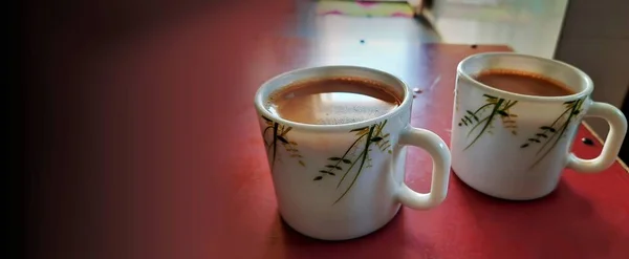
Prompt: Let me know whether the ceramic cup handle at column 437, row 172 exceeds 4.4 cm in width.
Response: No

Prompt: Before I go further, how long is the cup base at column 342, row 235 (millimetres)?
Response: Roughly 57 mm

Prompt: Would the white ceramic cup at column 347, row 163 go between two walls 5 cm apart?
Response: No

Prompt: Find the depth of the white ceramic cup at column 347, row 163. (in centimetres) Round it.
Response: Roughly 33 cm

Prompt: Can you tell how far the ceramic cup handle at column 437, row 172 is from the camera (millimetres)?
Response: Roughly 337 mm

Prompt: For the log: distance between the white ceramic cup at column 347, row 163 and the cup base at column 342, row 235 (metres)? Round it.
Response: Roughly 0.05 m

